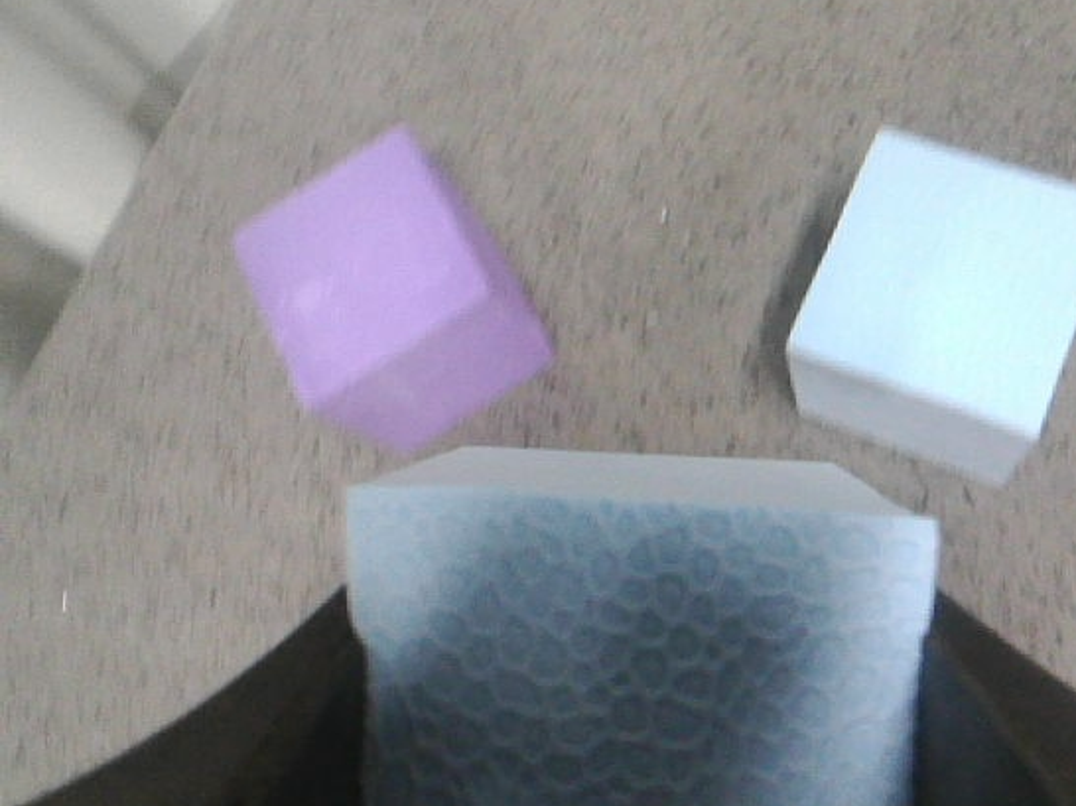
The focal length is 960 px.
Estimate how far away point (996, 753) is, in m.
0.080
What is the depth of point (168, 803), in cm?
6.9
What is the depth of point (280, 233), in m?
0.277
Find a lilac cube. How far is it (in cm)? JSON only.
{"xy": [404, 326], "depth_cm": 26.0}
